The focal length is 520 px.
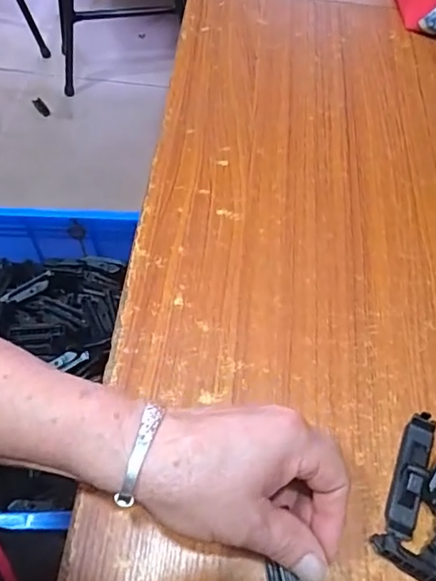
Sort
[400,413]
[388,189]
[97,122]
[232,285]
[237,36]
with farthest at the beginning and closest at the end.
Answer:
[97,122] > [237,36] > [388,189] > [232,285] > [400,413]

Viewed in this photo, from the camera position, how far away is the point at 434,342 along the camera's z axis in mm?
389

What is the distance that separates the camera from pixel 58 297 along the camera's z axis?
0.82 meters

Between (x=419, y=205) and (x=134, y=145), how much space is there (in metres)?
0.89

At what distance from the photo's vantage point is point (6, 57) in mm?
1369

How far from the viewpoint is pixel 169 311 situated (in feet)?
1.30

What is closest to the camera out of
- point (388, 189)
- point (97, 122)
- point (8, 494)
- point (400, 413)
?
point (400, 413)

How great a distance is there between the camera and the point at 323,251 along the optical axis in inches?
16.70

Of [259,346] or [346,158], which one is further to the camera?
[346,158]

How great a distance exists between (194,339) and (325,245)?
0.14m

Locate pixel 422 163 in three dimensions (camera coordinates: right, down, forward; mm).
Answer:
(196, -121, 473)

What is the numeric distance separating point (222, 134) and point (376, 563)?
363mm

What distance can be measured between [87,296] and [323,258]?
49.4cm

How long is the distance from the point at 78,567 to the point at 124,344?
13.5cm

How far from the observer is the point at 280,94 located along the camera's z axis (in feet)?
1.64

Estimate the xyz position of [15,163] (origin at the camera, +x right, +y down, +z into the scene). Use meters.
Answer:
(-0.484, -0.307, 1.252)

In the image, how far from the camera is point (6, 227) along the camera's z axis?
787 millimetres

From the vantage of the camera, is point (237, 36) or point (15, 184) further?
point (15, 184)

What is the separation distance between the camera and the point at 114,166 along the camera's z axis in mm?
1247

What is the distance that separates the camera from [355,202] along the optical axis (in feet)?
1.47

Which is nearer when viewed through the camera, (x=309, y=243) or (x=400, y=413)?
(x=400, y=413)

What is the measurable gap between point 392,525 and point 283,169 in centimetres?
29.5

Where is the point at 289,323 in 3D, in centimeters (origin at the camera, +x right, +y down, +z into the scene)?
(5.5, 2.5, 39.4)
